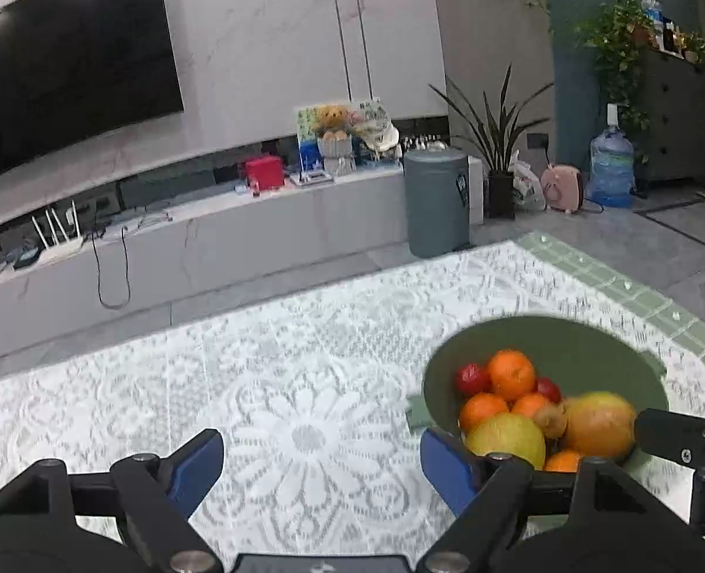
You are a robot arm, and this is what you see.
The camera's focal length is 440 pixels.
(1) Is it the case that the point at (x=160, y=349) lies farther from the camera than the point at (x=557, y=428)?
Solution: Yes.
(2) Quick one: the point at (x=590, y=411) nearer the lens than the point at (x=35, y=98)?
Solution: Yes.
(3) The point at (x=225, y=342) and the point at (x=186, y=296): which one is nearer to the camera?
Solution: The point at (x=225, y=342).
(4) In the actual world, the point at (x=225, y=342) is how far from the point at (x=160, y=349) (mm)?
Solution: 95 millimetres.
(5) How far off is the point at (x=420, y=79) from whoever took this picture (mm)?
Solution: 1845 millimetres.
